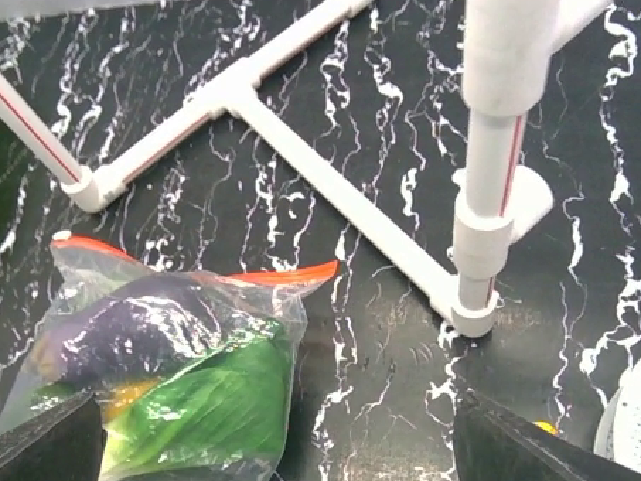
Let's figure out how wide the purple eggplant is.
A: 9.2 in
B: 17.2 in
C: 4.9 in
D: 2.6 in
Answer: D: 2.6 in
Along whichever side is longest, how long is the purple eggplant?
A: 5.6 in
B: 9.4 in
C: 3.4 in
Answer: A: 5.6 in
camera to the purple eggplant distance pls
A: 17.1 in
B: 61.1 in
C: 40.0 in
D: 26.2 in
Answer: A: 17.1 in
